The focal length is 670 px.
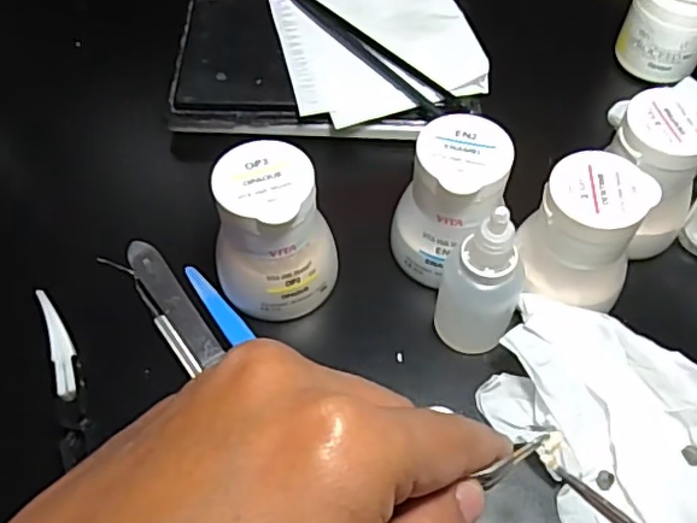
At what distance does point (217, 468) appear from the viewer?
0.134 metres

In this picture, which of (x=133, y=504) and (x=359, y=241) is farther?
(x=359, y=241)

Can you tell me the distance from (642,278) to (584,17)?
0.890 feet

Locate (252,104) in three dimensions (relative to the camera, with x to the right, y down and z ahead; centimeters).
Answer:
(-4.6, -7.6, 33.1)

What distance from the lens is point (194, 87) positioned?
331 mm

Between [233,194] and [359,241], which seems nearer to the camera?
[233,194]

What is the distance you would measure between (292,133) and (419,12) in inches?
3.79

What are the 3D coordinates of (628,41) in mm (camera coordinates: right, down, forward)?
(149, -117, 353)

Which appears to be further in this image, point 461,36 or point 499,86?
point 499,86

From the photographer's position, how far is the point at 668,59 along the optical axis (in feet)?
1.133

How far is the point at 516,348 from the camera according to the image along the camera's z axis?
24.8 centimetres

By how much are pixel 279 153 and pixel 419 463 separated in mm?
140

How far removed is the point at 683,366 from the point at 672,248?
84 millimetres

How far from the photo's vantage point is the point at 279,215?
0.236 metres

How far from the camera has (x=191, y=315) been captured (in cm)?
28.2

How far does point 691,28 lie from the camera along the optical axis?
0.334 meters

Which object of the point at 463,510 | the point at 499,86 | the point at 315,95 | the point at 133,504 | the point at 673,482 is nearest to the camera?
the point at 133,504

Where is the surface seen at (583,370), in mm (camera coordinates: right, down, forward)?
(87, 41, 244)

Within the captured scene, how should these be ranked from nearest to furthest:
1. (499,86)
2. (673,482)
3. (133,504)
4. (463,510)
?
(133,504)
(463,510)
(673,482)
(499,86)

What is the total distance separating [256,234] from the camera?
0.242 metres

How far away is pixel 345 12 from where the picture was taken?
355 millimetres

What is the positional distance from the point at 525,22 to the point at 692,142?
0.952 feet
